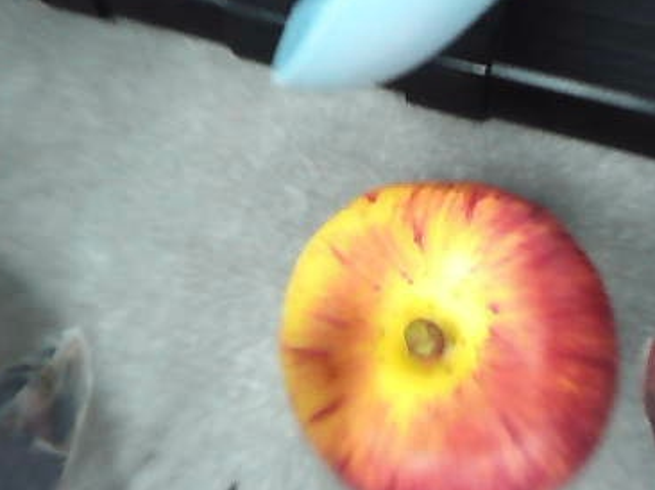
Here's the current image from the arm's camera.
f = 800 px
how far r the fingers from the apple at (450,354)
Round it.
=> Measured at the fingertips, my distance to the apple at (450,354) is 2 centimeters.
